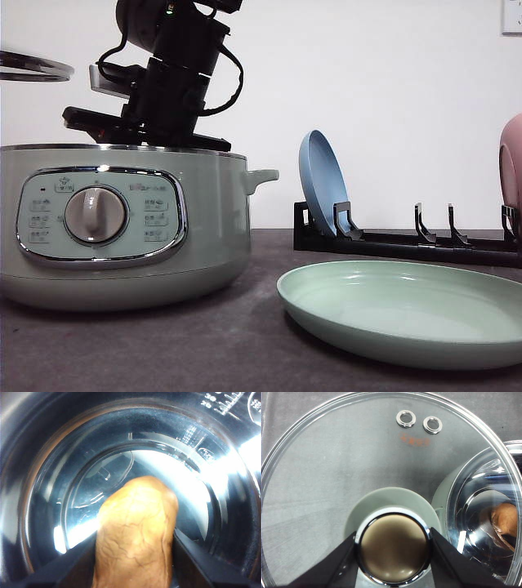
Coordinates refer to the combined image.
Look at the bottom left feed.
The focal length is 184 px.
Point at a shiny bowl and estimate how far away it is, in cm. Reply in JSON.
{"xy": [49, 473], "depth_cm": 15.5}
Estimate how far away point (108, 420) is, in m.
0.147
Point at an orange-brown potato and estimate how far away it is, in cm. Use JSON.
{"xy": [137, 530], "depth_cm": 9.4}
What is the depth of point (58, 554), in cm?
15.7
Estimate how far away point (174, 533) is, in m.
0.113
